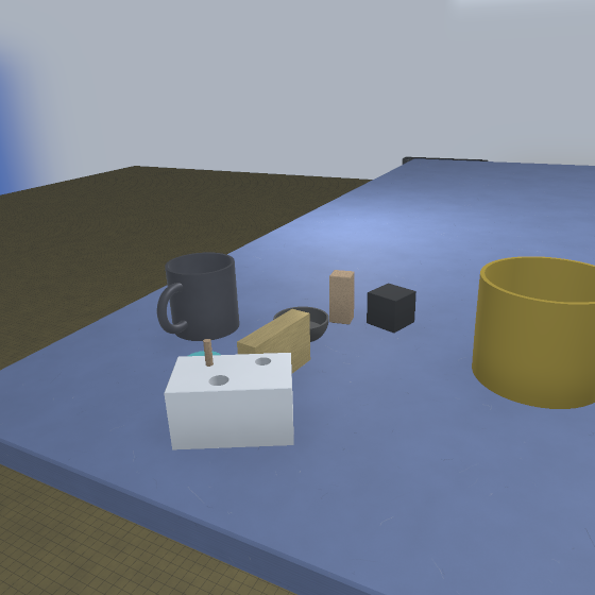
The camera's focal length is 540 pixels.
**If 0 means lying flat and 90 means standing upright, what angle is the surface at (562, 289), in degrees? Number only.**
89

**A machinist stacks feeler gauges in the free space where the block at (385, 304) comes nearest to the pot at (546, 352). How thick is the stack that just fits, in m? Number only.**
0.091

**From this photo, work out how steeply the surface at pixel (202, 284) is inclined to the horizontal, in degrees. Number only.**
90

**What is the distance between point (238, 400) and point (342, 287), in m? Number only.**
0.240

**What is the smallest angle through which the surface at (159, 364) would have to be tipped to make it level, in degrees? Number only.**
0

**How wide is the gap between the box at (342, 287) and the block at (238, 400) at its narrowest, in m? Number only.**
0.172

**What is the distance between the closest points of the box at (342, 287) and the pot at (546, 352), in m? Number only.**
0.145

